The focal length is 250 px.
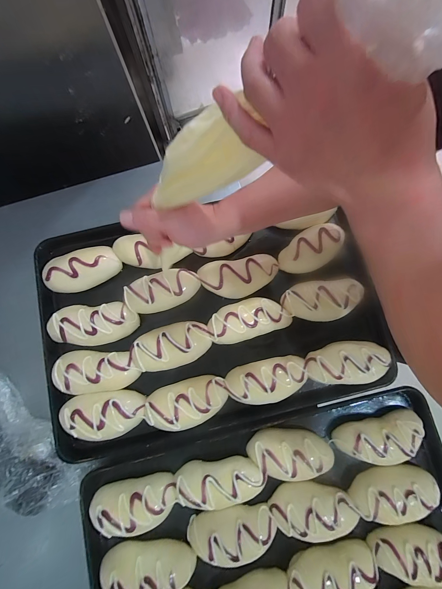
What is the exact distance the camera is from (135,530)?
0.389 m

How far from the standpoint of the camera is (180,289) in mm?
451

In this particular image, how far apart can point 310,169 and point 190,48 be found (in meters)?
1.872

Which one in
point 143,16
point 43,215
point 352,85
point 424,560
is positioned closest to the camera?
point 352,85

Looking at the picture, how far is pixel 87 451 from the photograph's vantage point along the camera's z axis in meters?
0.424

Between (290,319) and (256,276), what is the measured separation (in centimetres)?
10.2

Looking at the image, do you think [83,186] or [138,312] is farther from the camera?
[83,186]

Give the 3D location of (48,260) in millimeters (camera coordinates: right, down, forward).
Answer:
(-320, -63, 482)

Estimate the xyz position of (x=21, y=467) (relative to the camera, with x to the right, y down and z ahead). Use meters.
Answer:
(-0.295, 0.257, 0.384)

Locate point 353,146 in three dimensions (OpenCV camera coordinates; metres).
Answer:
(0.080, -0.089, 0.145)

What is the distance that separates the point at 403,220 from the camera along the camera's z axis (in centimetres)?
15.9

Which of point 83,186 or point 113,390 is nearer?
point 113,390

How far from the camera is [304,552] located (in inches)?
15.32

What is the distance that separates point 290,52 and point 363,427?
0.486 m

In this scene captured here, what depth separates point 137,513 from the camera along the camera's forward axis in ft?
1.273

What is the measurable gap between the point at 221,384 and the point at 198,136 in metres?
0.369

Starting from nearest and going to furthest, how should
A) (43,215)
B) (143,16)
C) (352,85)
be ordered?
(352,85) → (43,215) → (143,16)

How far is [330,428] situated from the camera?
1.401 ft

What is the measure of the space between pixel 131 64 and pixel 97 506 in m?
1.179

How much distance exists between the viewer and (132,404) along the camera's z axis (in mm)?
429

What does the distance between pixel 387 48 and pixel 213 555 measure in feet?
1.898

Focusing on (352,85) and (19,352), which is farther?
(19,352)

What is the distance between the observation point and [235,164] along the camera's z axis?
0.219m
